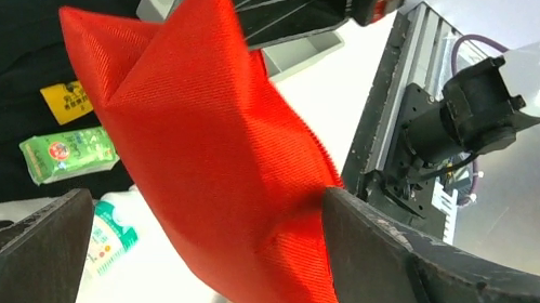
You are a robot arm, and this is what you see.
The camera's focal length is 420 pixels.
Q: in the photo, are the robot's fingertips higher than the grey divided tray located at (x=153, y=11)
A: Nope.
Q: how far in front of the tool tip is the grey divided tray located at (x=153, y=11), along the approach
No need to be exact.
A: 10 in.
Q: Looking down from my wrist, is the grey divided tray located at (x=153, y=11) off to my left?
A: Yep.
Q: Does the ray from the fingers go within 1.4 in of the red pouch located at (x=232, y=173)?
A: Yep.
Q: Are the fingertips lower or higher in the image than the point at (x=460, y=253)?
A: Higher.
